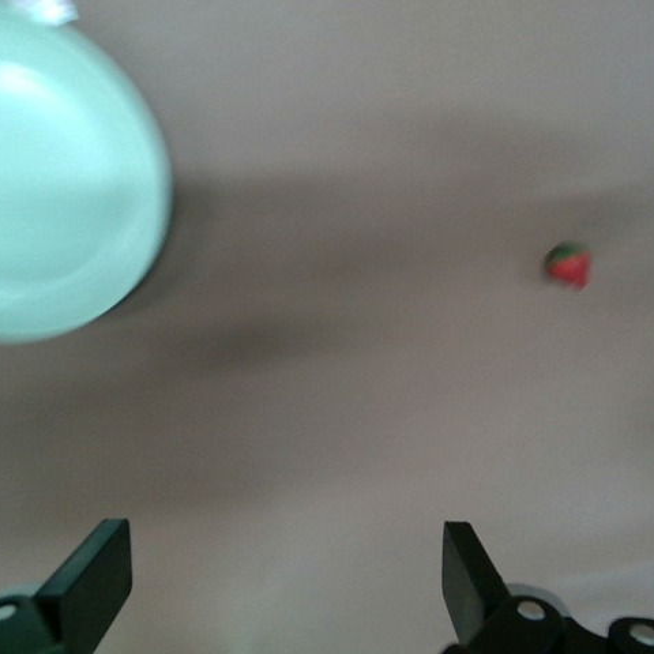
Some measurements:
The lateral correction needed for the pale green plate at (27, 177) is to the left.
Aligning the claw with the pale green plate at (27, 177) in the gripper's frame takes 6.9 inches to the left and 5.7 inches up.
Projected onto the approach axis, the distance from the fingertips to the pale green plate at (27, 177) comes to 7.0 inches.
